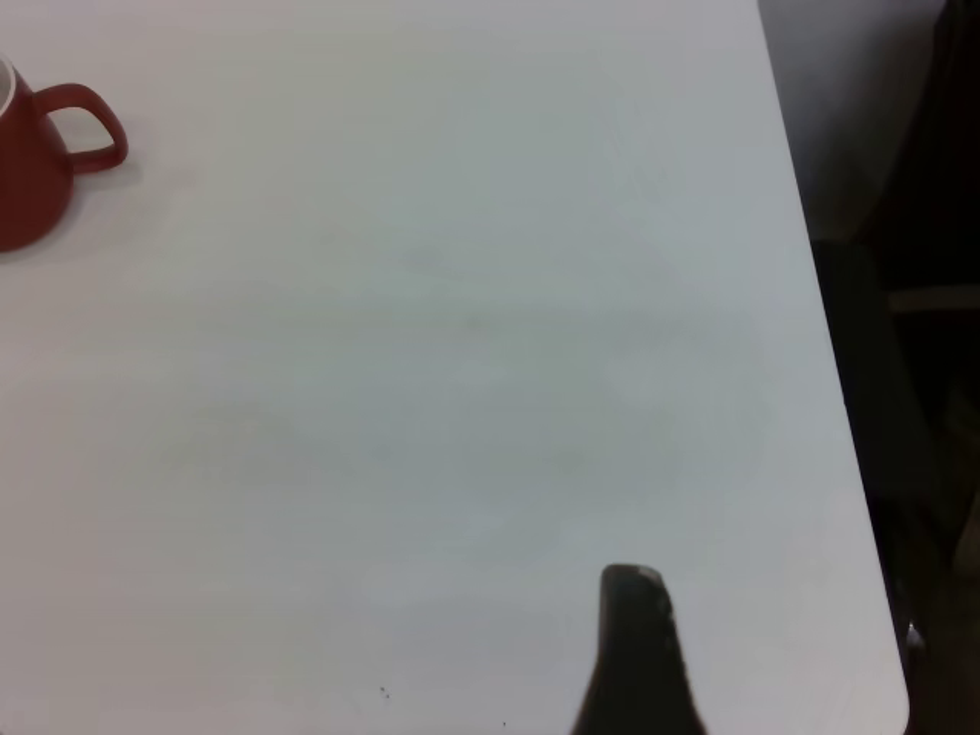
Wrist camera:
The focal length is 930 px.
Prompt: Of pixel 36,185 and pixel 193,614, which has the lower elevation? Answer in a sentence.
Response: Of pixel 36,185 and pixel 193,614, pixel 193,614 is lower.

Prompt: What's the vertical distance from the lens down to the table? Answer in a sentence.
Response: The lens's height over the table is 45.3 cm.

